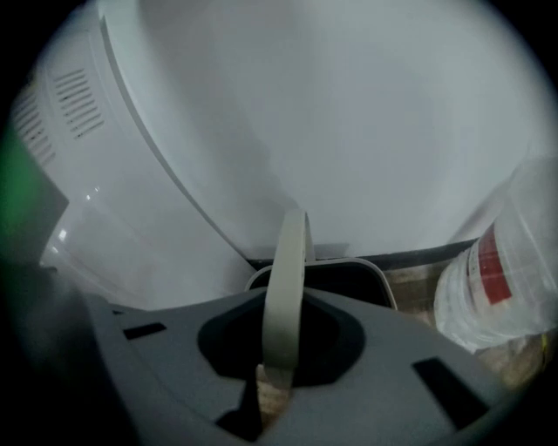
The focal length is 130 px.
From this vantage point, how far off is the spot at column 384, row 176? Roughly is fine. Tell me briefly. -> Somewhere near 15 cm.
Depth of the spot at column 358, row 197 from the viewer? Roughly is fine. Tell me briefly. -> 19 cm or so.
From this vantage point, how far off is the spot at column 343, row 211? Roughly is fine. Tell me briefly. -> The depth is 21 cm.
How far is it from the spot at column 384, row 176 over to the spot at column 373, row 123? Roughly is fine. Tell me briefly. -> About 8 cm apart.
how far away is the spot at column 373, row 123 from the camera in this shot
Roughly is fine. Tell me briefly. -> It's roughly 11 cm from the lens.
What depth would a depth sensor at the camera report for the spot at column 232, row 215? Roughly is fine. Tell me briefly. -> Approximately 26 cm.
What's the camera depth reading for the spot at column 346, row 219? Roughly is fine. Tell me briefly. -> It's 23 cm away.
